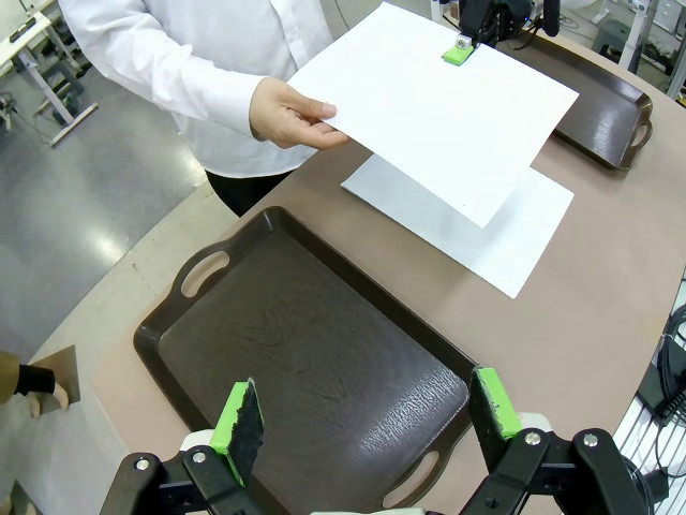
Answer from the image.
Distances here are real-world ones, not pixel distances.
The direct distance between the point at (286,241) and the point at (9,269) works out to 2.145 meters.
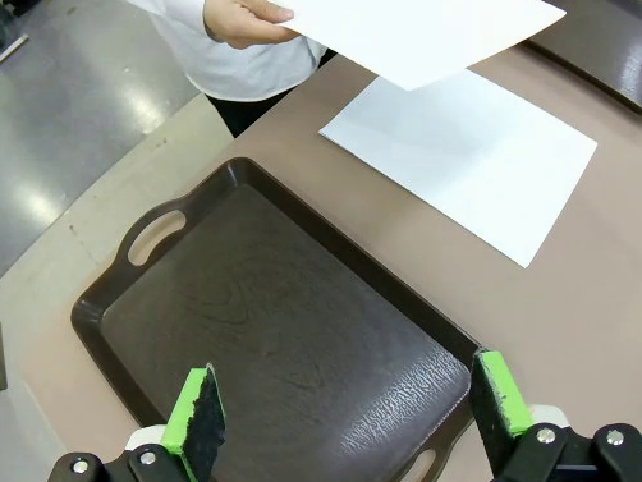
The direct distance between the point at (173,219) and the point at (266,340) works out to 0.183 meters.
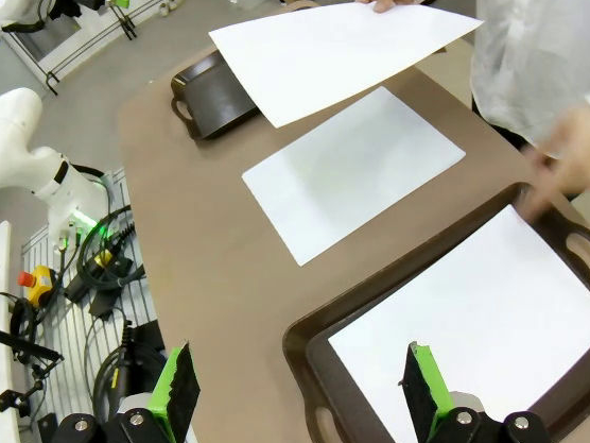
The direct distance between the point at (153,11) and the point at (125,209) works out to 3.827 meters.
